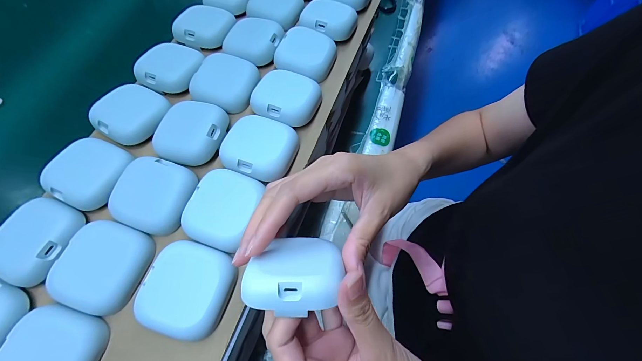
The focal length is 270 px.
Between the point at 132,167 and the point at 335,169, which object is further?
the point at 132,167

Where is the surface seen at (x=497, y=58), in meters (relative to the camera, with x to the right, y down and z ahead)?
(1.017, -0.706, 1.581)

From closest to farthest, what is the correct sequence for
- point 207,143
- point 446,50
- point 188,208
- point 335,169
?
point 335,169 → point 188,208 → point 207,143 → point 446,50

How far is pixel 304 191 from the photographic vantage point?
0.610 ft

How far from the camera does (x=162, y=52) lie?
0.306 meters

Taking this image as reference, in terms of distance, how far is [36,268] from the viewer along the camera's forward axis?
0.712ft

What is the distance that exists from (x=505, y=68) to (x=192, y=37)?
1854 millimetres

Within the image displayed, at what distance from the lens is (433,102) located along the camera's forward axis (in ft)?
5.149

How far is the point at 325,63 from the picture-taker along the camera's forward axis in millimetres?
308

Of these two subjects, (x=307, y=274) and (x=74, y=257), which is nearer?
(x=307, y=274)

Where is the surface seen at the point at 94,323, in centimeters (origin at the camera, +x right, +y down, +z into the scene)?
(-17.2, 10.9, 20.9)

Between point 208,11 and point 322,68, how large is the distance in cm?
17.0

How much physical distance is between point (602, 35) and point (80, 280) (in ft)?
1.595

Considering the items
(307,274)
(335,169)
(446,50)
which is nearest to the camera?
(307,274)

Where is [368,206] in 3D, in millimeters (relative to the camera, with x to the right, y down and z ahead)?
(36, 20, 209)

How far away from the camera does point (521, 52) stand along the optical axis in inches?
64.87

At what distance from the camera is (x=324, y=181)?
19.1 cm

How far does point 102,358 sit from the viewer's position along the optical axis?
0.666 feet

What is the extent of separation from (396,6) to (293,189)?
1.800 ft

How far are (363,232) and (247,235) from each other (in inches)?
3.32

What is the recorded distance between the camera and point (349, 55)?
339 millimetres

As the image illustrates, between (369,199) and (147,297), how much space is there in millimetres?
181

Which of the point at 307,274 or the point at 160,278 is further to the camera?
the point at 160,278
